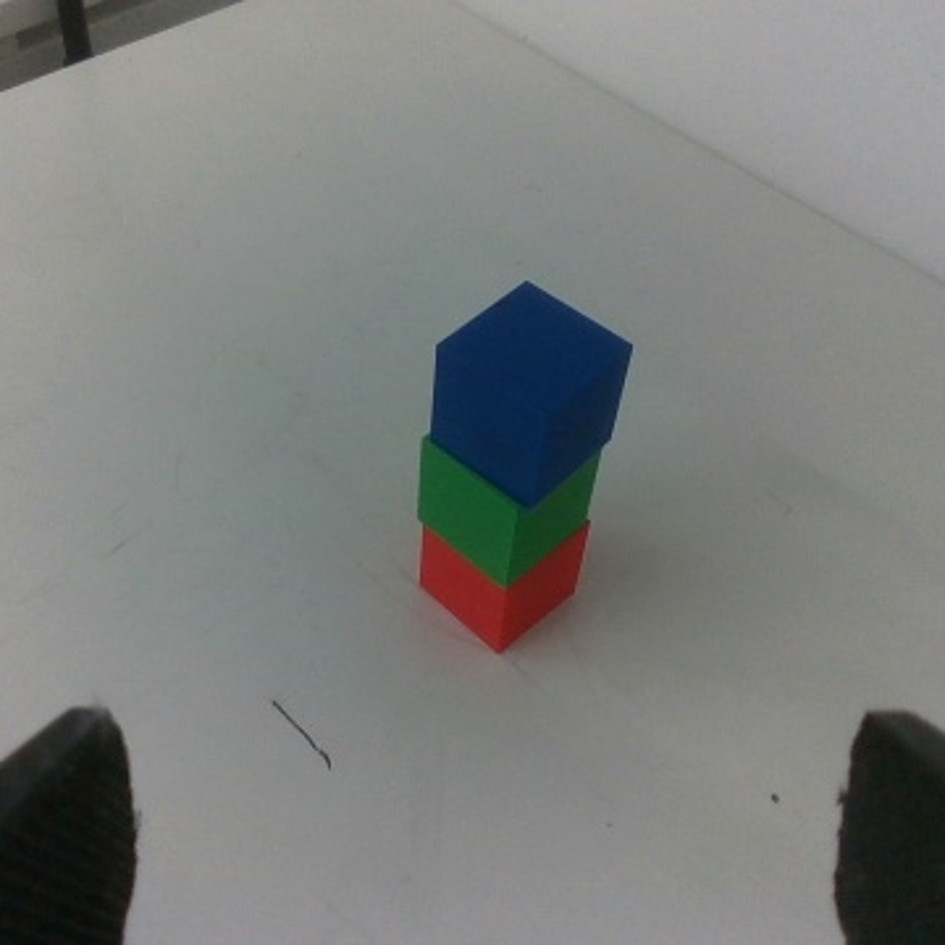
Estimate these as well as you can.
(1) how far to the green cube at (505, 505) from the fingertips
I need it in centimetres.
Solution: 32.1 centimeters
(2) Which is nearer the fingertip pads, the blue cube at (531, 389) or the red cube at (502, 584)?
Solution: the blue cube
